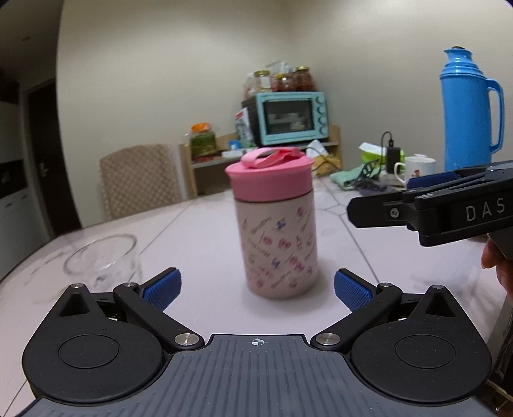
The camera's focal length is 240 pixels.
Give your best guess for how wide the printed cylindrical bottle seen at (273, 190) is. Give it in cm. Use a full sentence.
To grasp the printed cylindrical bottle seen at (273, 190), the gripper must open about 7.5 cm.
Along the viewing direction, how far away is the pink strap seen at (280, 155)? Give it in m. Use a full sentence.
The pink strap seen at (280, 155) is at a depth of 0.236 m.
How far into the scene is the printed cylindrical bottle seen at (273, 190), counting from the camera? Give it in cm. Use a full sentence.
The printed cylindrical bottle seen at (273, 190) is at a depth of 20.7 cm.
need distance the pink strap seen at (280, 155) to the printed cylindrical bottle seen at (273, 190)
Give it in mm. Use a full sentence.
The distance separating the pink strap seen at (280, 155) and the printed cylindrical bottle seen at (273, 190) is roughly 48 mm.
